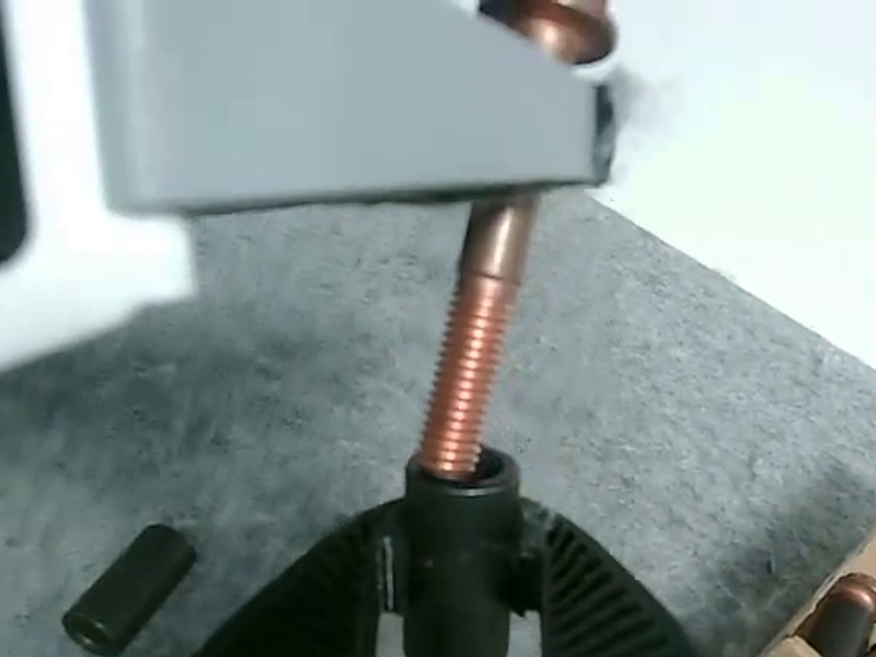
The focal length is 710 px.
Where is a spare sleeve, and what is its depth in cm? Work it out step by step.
Pixel: (128, 586)
Opposite edges: (108, 568), (154, 611)
Size in the image = sqrt((154 - 108)^2 + (611 - 568)^2) = 63 px
Actual size ≈ 1.7 cm
Depth = focal length * actual size / size in the image = 710 * 1.7 / 63 = 19.2 cm
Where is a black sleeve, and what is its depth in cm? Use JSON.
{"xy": [456, 590], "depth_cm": 11.8}
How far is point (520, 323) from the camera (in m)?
0.365
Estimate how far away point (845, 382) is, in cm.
41.2
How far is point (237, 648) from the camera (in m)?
0.084
